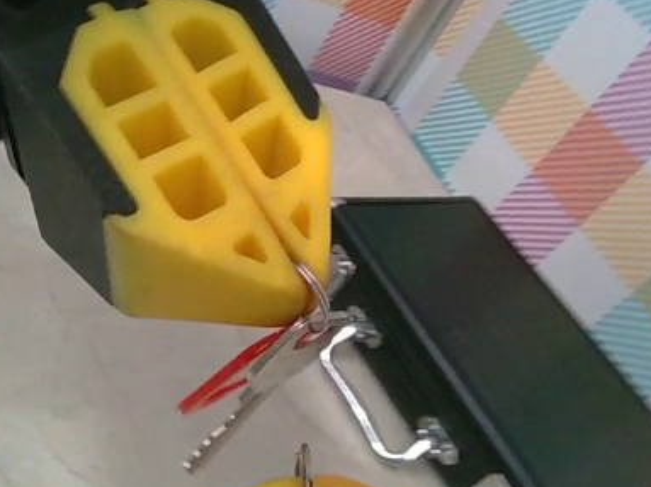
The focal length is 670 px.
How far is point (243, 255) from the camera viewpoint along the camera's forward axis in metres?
0.119

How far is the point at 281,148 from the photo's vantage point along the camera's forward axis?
0.429ft

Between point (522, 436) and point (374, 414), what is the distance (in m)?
0.100

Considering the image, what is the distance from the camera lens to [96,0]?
121 mm

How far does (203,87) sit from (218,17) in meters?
0.016

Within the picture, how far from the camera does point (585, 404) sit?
49.1 centimetres

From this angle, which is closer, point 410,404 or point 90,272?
point 90,272

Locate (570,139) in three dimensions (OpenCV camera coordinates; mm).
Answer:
(258, -109, 718)

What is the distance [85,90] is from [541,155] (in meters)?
0.695

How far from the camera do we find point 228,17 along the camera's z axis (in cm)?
12.8

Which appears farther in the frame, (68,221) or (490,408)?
(490,408)

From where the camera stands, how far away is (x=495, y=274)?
562mm

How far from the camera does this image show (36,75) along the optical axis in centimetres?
11.0

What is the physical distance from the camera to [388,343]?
473mm

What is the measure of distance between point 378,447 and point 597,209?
0.384 metres

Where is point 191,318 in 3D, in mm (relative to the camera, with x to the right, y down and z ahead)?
(-26, 14, 127)

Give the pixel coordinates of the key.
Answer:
(252, 387)

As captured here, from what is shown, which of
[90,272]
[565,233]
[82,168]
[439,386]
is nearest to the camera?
[82,168]
